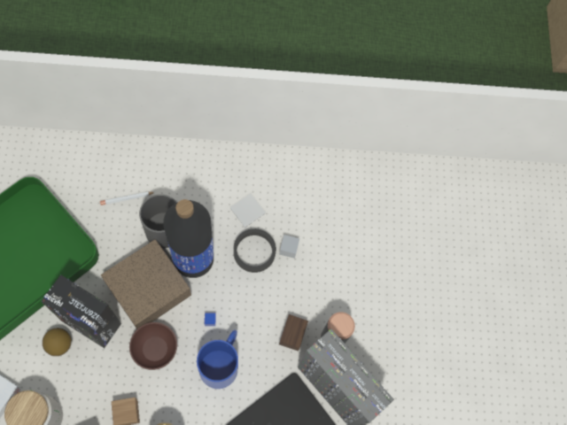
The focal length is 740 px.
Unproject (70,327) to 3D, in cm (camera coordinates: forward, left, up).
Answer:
(151.8, 43.7, -23.5)

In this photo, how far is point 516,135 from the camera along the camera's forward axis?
1.599 meters

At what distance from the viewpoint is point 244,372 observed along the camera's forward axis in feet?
4.950

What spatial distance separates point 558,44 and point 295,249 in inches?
60.21

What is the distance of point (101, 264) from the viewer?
1.568m

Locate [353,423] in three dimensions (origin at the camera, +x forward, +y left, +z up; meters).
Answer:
(1.423, -0.134, -0.407)

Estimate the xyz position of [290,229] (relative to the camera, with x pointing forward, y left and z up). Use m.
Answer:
(1.622, -0.015, -0.038)

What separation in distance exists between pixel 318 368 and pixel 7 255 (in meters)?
0.706

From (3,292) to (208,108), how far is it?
0.570 m

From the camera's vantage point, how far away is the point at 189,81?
1.442 m

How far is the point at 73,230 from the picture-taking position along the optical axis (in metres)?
1.586

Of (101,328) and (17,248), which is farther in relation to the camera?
(17,248)

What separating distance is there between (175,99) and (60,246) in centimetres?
40.0

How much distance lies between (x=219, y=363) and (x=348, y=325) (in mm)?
285

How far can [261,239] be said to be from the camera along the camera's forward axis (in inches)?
63.37

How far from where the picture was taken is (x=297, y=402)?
1483 millimetres

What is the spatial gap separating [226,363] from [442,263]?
0.516 m

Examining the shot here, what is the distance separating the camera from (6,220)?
1585 millimetres

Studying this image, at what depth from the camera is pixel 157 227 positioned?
1.599 m
